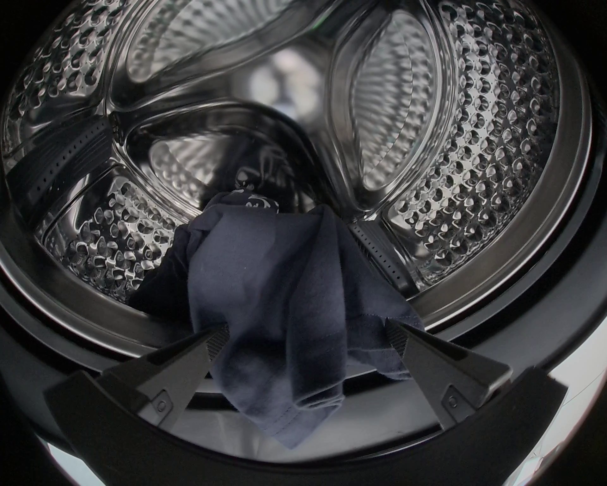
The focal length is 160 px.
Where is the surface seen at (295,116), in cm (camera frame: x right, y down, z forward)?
(-0.9, -14.5, 16.1)

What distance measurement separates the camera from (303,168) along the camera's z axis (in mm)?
232

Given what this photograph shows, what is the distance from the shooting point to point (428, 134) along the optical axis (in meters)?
0.194

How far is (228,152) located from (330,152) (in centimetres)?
14.2

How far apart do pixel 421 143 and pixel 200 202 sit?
387 millimetres

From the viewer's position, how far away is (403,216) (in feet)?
0.854

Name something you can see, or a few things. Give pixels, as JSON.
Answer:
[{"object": "navy garment", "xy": [284, 284]}, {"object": "drum", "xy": [480, 126]}]

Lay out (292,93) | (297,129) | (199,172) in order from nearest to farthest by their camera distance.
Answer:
(292,93)
(297,129)
(199,172)

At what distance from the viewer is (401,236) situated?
0.258 m

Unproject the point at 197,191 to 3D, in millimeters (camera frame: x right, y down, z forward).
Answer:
(-176, -85, 238)

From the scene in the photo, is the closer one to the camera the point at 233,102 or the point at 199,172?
the point at 233,102

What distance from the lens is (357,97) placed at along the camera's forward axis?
15.4cm

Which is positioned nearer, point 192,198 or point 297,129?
point 297,129

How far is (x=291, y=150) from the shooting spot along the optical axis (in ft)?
0.673

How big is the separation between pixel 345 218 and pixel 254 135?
200 millimetres

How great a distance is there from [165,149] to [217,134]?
3.25 inches

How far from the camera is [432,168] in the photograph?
211 millimetres

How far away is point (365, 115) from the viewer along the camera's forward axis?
17.8cm
